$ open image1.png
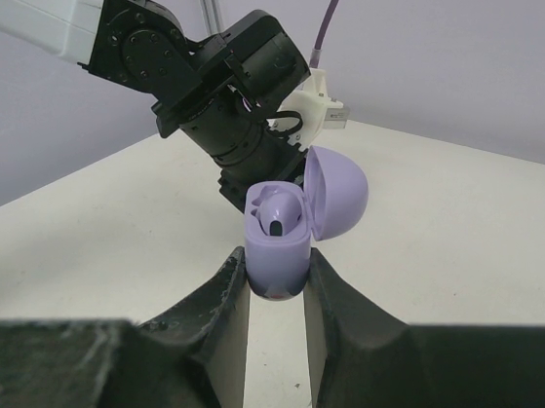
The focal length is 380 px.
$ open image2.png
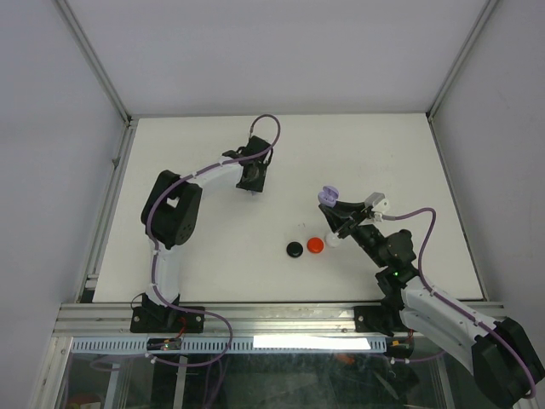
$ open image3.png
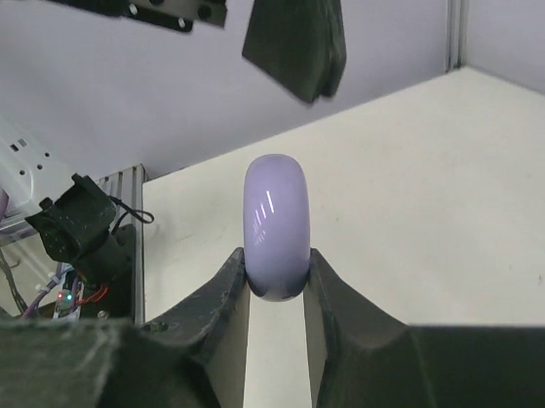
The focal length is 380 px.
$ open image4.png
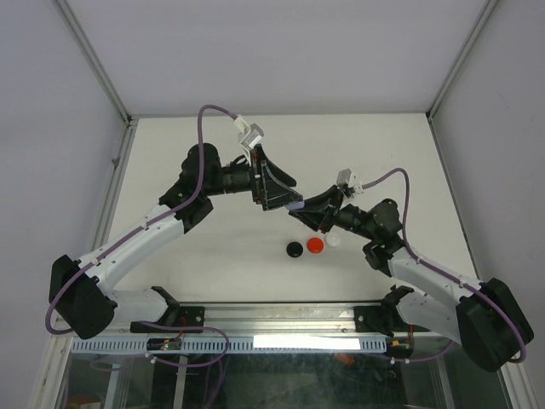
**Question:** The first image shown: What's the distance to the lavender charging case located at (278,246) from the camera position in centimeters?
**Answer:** 10.6 cm

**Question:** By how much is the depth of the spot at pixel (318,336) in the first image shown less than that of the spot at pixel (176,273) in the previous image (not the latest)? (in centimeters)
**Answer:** 41.1 cm

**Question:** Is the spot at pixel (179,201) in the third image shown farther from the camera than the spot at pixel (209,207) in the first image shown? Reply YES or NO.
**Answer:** YES

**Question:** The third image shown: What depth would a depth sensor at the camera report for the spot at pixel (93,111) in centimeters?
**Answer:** 71.1 cm

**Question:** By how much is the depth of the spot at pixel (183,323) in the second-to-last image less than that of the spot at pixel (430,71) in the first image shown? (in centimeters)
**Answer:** 52.6 cm

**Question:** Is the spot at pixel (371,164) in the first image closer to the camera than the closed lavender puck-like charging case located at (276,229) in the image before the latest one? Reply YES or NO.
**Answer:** NO

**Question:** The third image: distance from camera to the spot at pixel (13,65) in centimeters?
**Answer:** 63.7 cm

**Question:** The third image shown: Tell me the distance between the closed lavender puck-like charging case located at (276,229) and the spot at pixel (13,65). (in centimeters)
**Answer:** 72.2 cm

